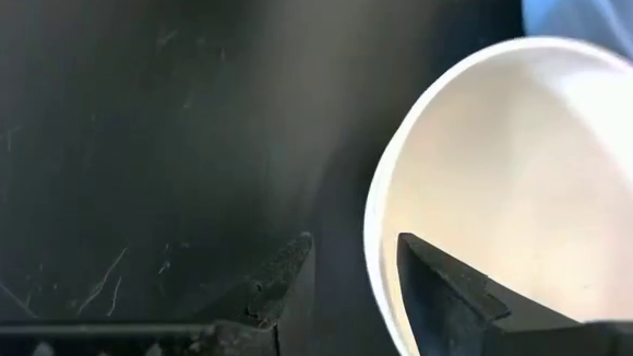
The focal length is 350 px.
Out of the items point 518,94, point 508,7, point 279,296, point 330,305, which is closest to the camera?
point 279,296

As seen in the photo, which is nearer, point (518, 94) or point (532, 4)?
point (518, 94)

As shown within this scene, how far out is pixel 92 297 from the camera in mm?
169

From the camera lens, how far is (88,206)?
0.17 metres

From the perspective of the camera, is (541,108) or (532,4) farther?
(532,4)

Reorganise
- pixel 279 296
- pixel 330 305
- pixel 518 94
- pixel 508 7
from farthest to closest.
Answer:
pixel 508 7 > pixel 330 305 > pixel 518 94 > pixel 279 296

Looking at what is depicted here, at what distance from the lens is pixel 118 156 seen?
0.17 metres

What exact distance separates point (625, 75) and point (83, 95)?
24.4 centimetres

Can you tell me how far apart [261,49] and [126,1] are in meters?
0.07

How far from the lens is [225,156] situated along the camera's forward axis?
18.3 cm

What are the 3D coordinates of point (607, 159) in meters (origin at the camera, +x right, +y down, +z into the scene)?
(0.146, -0.009, 0.172)

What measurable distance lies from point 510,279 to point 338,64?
14.7 cm

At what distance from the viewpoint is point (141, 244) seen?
17.4 centimetres

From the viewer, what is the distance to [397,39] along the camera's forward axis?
8.03 inches

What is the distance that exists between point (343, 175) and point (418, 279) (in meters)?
0.11

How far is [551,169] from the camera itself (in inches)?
7.10

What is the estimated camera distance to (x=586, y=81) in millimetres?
152

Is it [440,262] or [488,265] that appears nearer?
[440,262]

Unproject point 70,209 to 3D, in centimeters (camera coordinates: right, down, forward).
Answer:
(-11.7, 1.5, 17.0)

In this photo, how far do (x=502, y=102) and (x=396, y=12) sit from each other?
0.08 metres

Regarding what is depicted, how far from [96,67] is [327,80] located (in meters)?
0.12

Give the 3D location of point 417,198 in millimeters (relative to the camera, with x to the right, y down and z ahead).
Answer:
(49, 10, 171)

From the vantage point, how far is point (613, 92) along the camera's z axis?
15.1 cm
